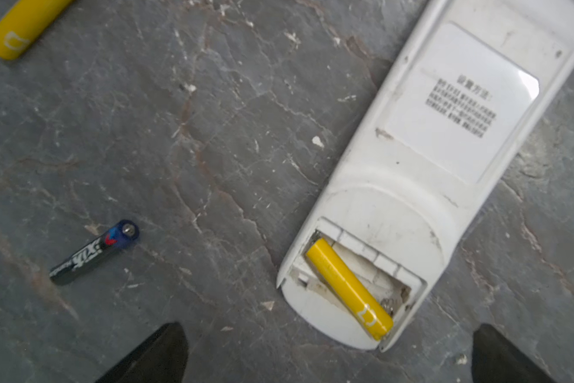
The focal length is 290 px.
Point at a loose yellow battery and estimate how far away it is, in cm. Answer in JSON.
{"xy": [31, 12], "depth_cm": 11.5}
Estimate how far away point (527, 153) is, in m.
0.123
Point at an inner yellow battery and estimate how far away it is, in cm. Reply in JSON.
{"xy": [348, 288], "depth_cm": 11.7}
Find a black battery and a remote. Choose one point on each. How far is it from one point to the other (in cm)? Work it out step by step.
Black battery: pixel (94, 252), depth ≈ 12.8 cm
Remote: pixel (444, 140), depth ≈ 10.8 cm
Gap across the image ≈ 15.3 cm
Depth gap = 12.8 − 10.8 = 2.0 cm
Straight-line distance = √(gap across the image² + depth gap²) = √(15.3² + 2.0²) = 15.4 cm
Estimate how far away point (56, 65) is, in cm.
12.6
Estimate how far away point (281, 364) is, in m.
0.144
